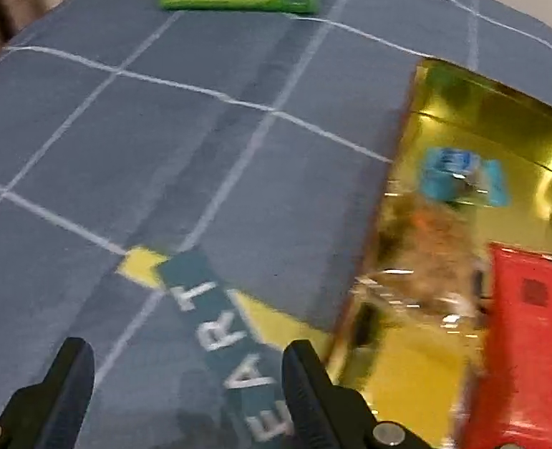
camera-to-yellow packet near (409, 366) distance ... 15.6 cm.
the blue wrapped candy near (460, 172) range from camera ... 22.9 cm.
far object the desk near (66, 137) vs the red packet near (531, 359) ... The desk.
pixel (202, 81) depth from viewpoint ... 29.0 cm.
